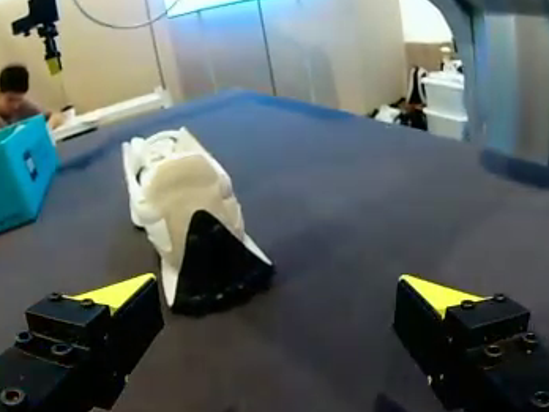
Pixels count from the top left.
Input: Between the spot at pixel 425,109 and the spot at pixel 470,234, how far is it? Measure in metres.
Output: 2.403 metres
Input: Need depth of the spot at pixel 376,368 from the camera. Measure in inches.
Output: 7.3 inches
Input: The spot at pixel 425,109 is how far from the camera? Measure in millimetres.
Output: 2327 millimetres
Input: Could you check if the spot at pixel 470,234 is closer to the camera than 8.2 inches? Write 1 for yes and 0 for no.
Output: 0
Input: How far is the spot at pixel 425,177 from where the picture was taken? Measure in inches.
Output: 14.9 inches
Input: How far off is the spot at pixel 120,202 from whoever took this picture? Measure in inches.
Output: 18.5 inches
